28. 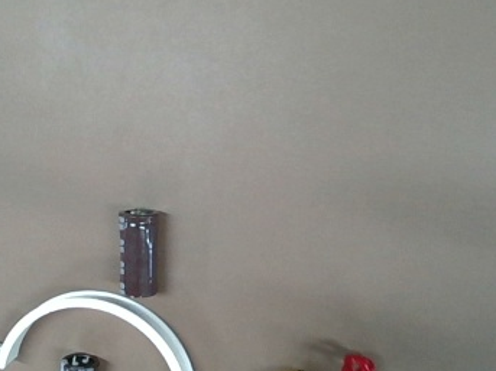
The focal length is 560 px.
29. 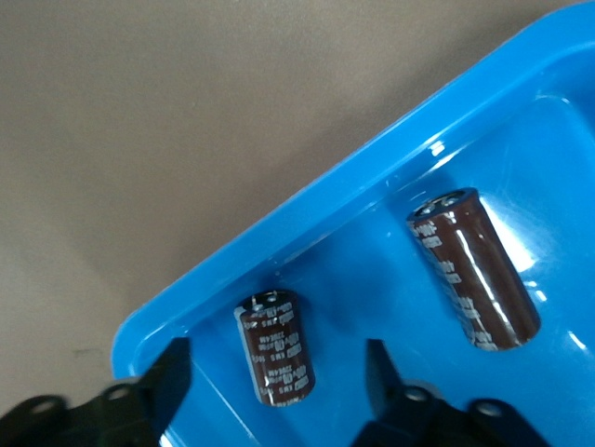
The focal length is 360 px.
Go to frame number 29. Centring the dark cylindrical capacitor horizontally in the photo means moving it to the left.
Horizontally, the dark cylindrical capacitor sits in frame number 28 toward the left.
